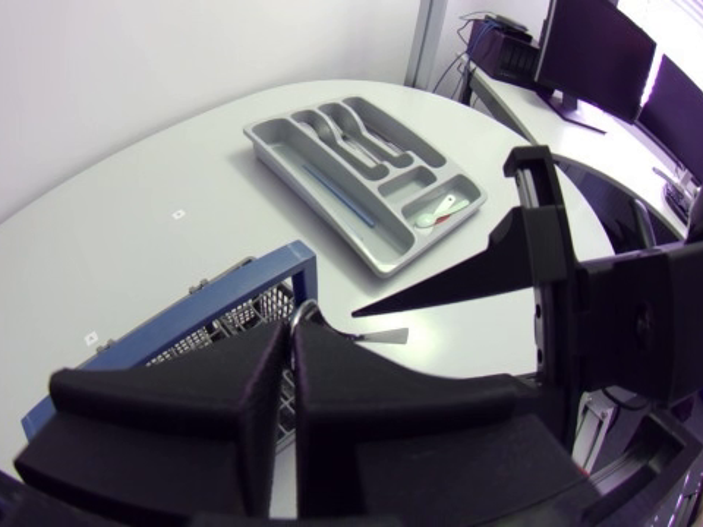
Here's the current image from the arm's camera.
Guess how far the spot at pixel 119,188 is from the lens.
~47.1 centimeters
the depth at the spot at pixel 296,135?
~55.5 centimeters
Answer this for the image: the spot at pixel 283,299 closer to the camera than the spot at pixel 476,226?
Yes
I need the depth offset of the spot at pixel 573,221 relative to the spot at pixel 12,281, please.
~29.7 centimeters
Would you say the spot at pixel 116,349 sits under 8.7 centimeters away from the camera?
No
Please compute the straight-line distance between the spot at pixel 116,349 and the spot at pixel 476,226.
~54.1 centimeters
how far apart the spot at pixel 119,188 and the spot at pixel 283,299
~43.9 centimeters
